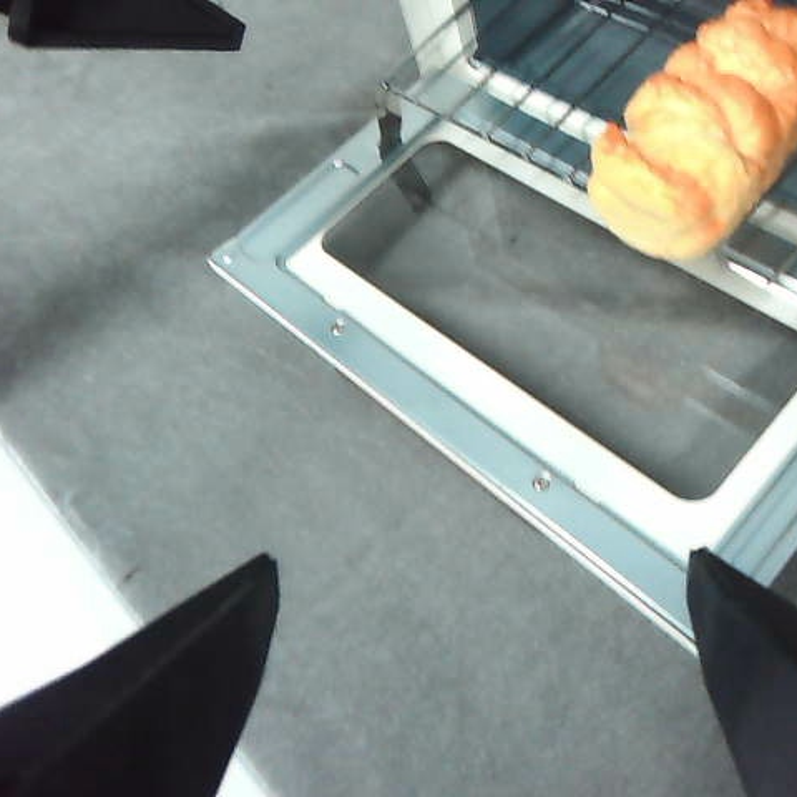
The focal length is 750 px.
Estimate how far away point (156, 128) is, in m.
0.480
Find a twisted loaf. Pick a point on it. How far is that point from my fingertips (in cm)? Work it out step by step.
Where the fingertips would meet: pixel (487, 575), depth: about 12.3 cm
Twisted loaf: pixel (718, 115), depth: about 25.2 cm
Ahead = object depth - fingertip depth = 25.2 - 12.3 = 12.9 cm
Right of the fingertips: about 7.8 cm
Down from the fingertips: about -12.4 cm
Total distance = sqrt(ahead^2 + right^2 + down^2) = sqrt(12.9^2 + 7.8^2 + (-12.4)^2) = 19.5 cm
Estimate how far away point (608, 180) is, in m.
0.257
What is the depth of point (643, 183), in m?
0.248
